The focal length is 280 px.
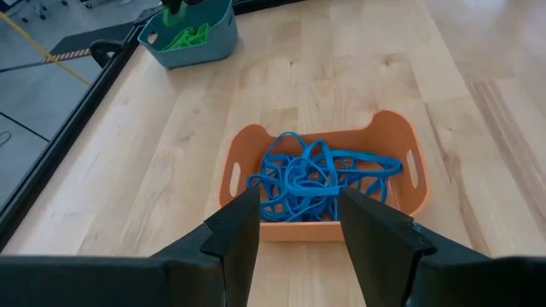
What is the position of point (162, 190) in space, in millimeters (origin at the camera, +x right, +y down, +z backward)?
(-130, 40, -318)

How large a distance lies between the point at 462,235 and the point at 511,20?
0.30m

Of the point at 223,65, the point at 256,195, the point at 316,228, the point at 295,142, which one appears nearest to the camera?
the point at 256,195

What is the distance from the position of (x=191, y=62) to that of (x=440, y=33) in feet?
1.22

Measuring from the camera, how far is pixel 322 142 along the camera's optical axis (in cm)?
26.2

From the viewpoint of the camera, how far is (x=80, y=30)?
3.26 meters

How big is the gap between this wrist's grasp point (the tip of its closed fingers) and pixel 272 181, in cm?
14.6

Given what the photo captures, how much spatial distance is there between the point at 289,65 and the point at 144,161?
23.9 centimetres

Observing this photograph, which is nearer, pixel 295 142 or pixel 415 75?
pixel 295 142

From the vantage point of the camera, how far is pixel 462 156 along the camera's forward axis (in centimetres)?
25.2

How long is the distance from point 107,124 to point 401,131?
0.42 m

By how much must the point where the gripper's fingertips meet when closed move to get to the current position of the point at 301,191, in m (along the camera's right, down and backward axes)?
(0.010, 0.008, -0.107)

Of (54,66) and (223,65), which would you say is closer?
(223,65)

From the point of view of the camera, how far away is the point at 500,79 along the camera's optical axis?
11.53 inches

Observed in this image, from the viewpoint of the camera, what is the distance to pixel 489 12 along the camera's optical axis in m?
0.36

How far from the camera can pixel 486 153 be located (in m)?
0.25

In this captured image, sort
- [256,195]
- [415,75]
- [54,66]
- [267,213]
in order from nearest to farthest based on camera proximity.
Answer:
[256,195], [267,213], [415,75], [54,66]

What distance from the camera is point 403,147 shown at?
0.739 feet

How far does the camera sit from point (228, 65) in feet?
1.45

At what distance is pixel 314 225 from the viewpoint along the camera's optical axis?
0.19 m

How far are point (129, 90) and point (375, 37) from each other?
0.41 meters

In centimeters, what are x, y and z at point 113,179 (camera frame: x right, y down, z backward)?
(-20.5, 2.9, -34.9)

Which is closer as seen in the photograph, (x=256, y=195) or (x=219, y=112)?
(x=256, y=195)

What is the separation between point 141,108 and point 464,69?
0.44 m

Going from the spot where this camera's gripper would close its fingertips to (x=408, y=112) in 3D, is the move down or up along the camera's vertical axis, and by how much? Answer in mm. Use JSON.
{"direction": "up", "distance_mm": 67}

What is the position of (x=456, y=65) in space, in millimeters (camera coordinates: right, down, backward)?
(213, -107, -320)

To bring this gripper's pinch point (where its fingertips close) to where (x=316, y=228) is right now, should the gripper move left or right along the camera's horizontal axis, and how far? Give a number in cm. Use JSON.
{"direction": "right", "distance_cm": 1.9}
